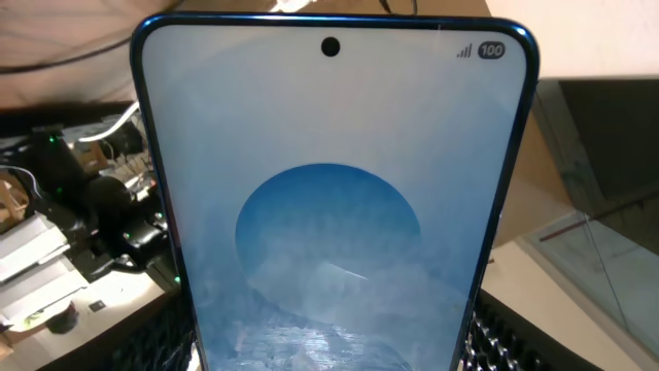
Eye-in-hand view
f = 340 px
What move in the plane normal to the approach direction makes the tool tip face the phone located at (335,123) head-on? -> right 0.1 centimeters, up 5.4 centimeters
